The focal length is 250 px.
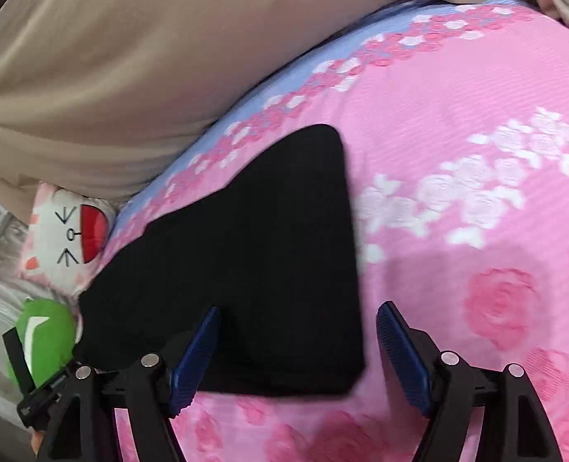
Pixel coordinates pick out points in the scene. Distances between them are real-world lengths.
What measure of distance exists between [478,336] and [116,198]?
90.1 cm

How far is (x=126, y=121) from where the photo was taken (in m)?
0.42

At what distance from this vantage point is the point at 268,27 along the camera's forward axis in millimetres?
307

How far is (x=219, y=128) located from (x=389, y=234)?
453mm

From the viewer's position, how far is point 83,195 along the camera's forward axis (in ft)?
2.15

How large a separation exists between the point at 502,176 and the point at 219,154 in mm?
384

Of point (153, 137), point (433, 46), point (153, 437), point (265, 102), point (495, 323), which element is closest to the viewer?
point (153, 437)

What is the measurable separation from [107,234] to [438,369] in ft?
3.09

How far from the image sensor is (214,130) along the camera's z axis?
1.627 feet

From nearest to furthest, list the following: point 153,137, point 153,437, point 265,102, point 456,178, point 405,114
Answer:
point 153,437 → point 456,178 → point 405,114 → point 265,102 → point 153,137

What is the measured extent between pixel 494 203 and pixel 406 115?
11.3 cm

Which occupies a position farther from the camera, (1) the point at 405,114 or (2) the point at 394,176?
(1) the point at 405,114

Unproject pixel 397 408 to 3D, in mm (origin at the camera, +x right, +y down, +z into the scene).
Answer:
(47, 76, 81)

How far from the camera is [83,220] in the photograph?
643 millimetres

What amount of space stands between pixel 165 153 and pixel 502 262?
0.65m

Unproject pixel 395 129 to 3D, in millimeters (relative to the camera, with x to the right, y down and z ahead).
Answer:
(86, -82, 177)

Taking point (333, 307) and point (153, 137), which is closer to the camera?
point (333, 307)

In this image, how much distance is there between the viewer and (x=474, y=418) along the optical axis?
55mm

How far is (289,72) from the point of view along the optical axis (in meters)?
0.40

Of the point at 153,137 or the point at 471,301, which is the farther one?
the point at 153,137

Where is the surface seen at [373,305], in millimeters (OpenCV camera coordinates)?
(44, 37, 118)

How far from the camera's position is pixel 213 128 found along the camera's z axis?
509mm

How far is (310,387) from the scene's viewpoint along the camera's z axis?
0.343ft
